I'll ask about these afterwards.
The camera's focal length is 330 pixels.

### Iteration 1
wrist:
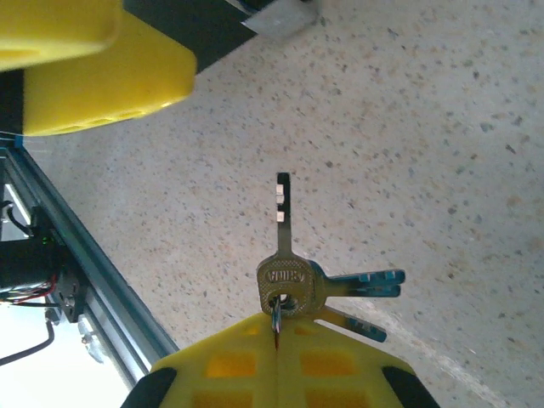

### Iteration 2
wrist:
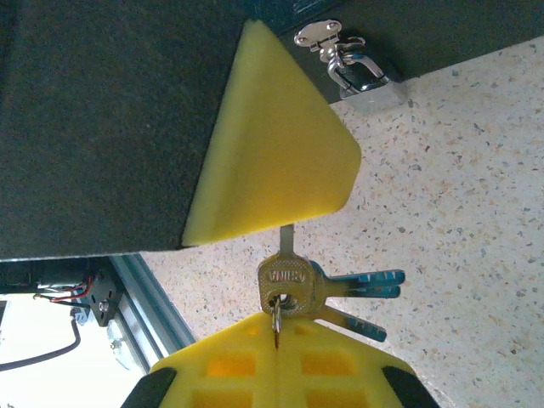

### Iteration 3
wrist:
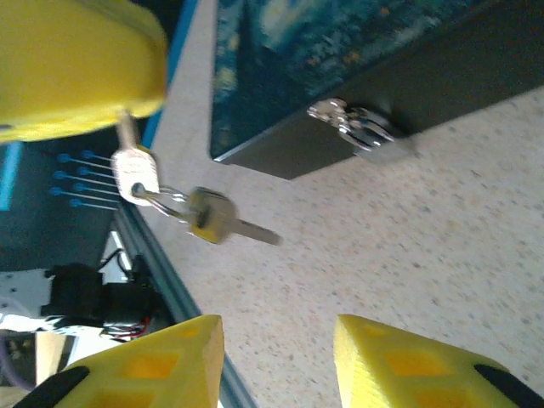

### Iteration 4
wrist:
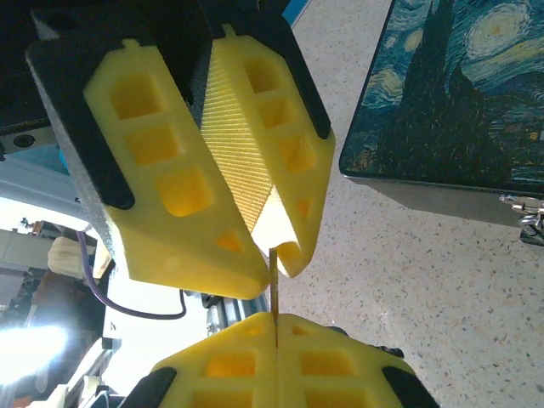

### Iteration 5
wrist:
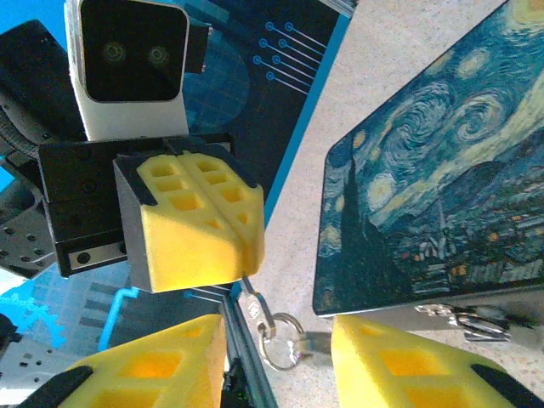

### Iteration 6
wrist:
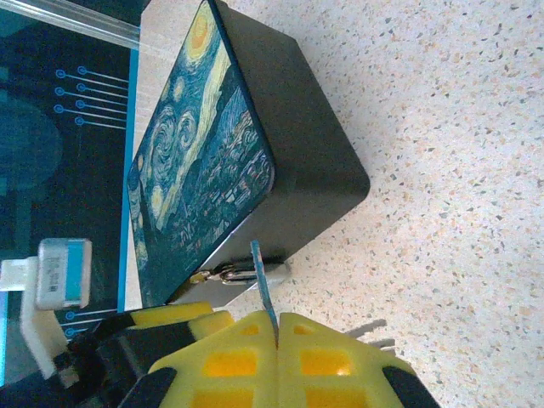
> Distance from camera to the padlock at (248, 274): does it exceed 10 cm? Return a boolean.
True
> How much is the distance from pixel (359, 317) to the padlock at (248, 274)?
Around 8.9 cm.
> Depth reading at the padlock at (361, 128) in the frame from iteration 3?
Around 20.7 cm.
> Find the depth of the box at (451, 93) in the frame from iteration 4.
Around 18.7 cm.
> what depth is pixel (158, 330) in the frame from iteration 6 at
Around 17.7 cm.
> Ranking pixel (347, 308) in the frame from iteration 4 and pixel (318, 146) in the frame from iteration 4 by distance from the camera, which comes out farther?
Pixel (347, 308) in the frame from iteration 4.
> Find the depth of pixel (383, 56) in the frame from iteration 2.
Around 16.7 cm.
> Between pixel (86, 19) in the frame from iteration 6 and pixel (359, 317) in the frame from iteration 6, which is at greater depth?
Pixel (86, 19) in the frame from iteration 6.
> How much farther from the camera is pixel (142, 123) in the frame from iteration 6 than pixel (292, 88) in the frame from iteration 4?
56.3 cm.
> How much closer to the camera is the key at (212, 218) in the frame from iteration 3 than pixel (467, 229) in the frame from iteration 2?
6.2 cm.
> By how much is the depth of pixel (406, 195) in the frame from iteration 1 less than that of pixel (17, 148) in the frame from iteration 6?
51.1 cm.
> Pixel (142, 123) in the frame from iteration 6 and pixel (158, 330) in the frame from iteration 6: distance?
Around 56.6 cm.
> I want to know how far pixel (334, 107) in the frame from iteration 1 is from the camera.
Around 17.0 cm.
